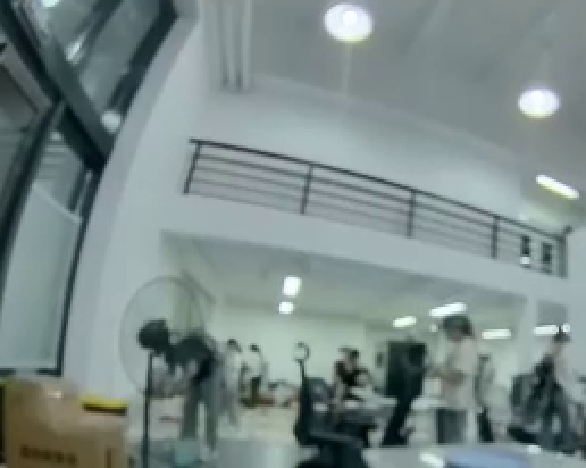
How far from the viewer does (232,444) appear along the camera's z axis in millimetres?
3705

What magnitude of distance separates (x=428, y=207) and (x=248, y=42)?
3.149 m

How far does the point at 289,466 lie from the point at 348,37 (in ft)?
15.458

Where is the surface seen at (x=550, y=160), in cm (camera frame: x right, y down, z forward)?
(432.7, -160.1, 503.0)

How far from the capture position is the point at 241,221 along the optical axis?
4237 mm

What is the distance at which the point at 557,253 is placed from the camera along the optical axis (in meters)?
4.654

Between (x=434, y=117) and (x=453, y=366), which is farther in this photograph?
(x=434, y=117)

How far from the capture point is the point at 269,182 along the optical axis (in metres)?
4.586

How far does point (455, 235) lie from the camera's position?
460.8 cm

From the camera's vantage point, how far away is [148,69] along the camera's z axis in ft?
11.901

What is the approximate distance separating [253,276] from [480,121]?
4513 millimetres

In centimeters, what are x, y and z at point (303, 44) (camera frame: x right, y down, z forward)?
(1.2, -257.5, 475.7)

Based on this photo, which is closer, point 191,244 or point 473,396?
point 473,396

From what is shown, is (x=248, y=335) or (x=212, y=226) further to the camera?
(x=248, y=335)

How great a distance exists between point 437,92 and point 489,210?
207.0 centimetres

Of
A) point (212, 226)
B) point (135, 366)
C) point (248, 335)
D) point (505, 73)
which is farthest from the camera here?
point (248, 335)

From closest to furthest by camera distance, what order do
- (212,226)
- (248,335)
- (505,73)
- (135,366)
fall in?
(135,366) → (212,226) → (505,73) → (248,335)

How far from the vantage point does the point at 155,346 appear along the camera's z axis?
215.3cm

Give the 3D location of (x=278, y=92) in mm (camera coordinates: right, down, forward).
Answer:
(-274, -2016, 5140)

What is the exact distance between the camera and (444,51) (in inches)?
194.24

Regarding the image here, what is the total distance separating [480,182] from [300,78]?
121.81 inches

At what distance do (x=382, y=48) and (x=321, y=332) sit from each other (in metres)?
5.300

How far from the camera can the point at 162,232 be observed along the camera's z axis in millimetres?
4181
